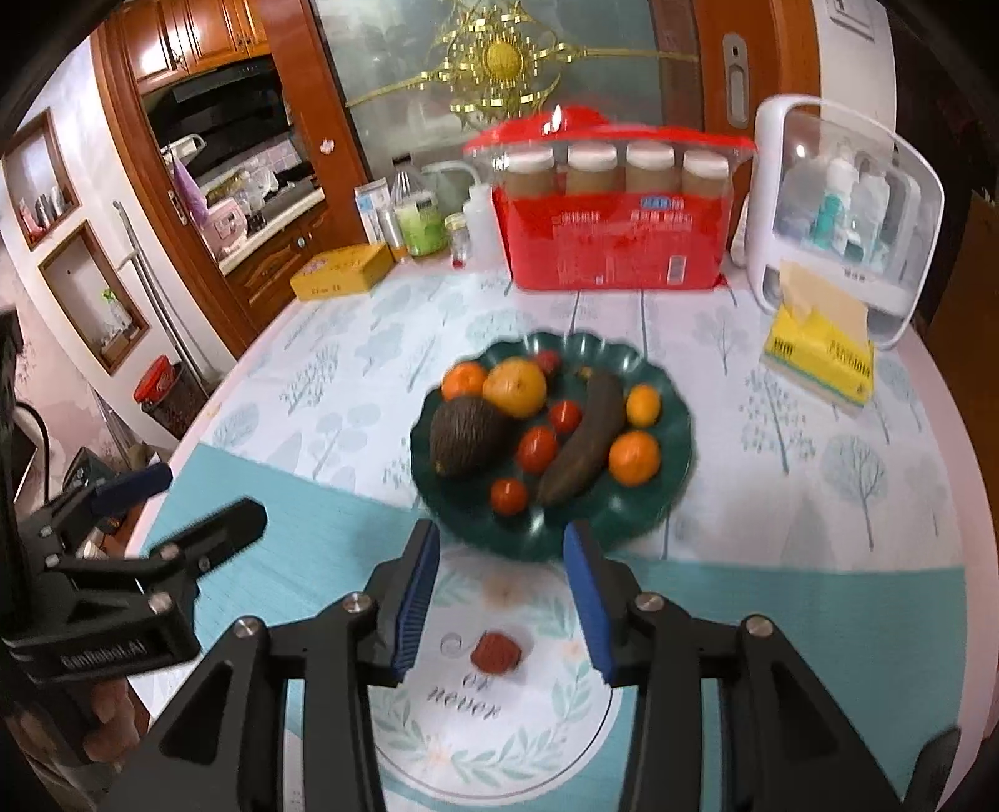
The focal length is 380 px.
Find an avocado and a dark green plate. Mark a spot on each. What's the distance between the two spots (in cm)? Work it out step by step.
Avocado: pixel (465, 435), depth: about 29.2 cm
Dark green plate: pixel (677, 425), depth: about 29.7 cm
Difference across the image: about 17.5 cm
Depth difference = 29.7 - 29.2 = 0.5 cm
Distance = sqrt(difference across the image^2 + depth difference^2) = sqrt(17.5^2 + 0.5^2) = 17.5 cm
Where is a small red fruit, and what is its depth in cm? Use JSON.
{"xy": [496, 650], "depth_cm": 21.2}
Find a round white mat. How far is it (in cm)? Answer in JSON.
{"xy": [517, 736], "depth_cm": 19.4}
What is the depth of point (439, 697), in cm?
21.9
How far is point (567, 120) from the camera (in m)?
0.31
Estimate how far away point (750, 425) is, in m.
0.30
